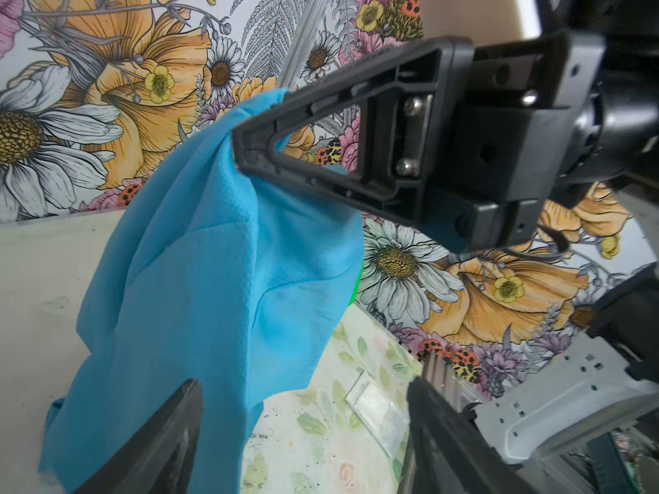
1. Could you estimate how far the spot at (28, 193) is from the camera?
43 centimeters
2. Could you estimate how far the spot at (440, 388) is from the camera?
69 centimeters
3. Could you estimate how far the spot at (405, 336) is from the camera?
81 centimeters
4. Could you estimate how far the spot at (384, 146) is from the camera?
12 centimeters
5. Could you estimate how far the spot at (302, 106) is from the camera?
10 centimeters
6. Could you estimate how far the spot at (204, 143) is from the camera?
11 centimeters
